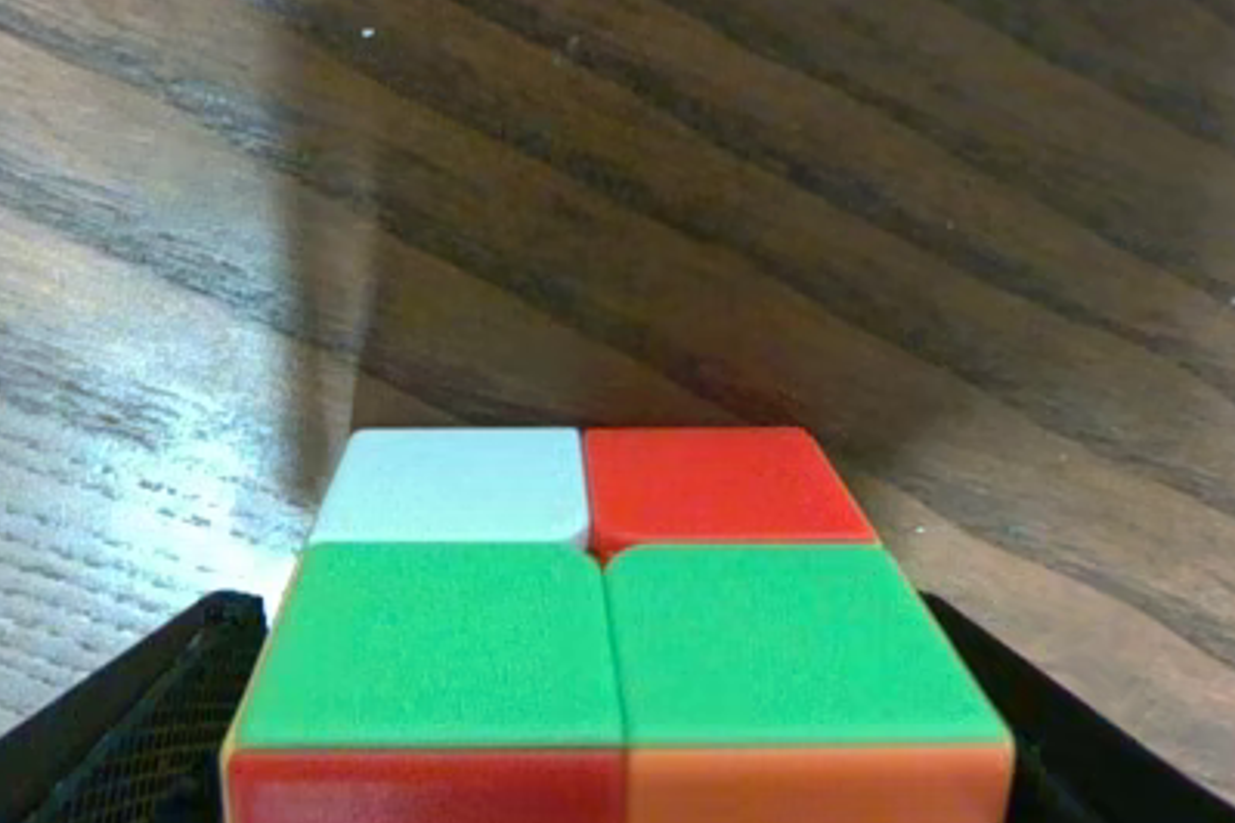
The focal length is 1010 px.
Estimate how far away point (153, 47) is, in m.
0.10
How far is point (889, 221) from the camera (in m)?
0.10
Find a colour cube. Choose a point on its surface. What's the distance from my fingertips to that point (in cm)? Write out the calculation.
Where the fingertips would meet: at (549, 648), depth ~ 9.5 cm
Colour cube: at (608, 651), depth ~ 7.1 cm
Ahead = object depth - fingertip depth = 7.1 - 9.5 = -2.4 cm
Right of the fingertips ~ 0.4 cm
Down from the fingertips ~ -0.8 cm
Distance = sqrt(ahead**2 + right**2 + down**2) = sqrt((-2.4)**2 + 0.4**2 + (-0.8)**2) = 2.6 cm
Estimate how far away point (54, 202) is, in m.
0.10
